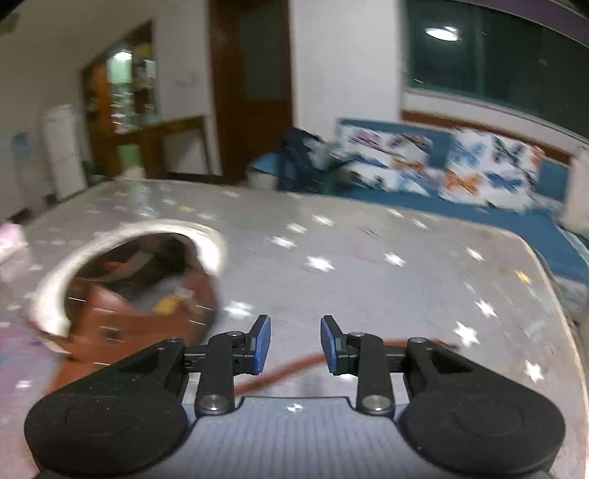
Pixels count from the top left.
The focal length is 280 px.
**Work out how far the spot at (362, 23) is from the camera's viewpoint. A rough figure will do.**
144 cm.

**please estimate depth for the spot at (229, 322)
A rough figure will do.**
26 cm.

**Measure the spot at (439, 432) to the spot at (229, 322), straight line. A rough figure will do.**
25 cm.

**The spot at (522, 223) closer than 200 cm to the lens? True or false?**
True.

